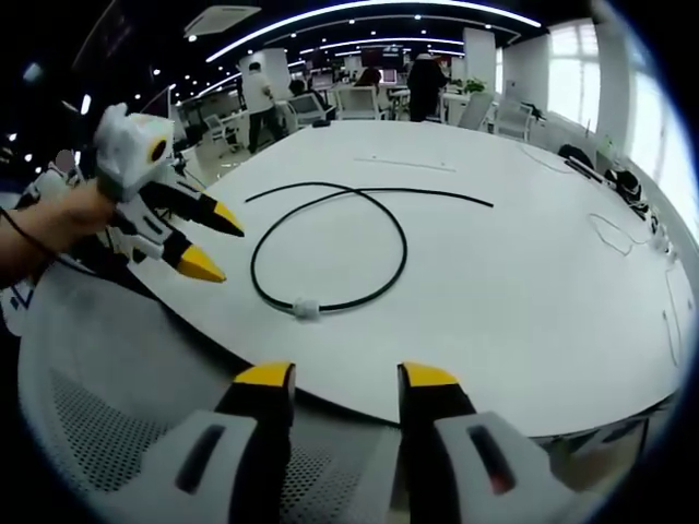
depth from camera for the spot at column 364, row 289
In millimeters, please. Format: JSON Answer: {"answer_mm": 294}
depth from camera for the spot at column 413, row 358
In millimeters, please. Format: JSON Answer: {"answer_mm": 223}
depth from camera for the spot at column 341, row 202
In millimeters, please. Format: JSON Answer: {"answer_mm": 450}
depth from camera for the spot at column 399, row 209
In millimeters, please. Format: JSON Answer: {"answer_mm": 413}
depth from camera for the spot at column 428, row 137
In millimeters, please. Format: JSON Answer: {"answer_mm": 756}
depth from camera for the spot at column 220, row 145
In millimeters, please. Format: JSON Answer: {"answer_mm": 3953}
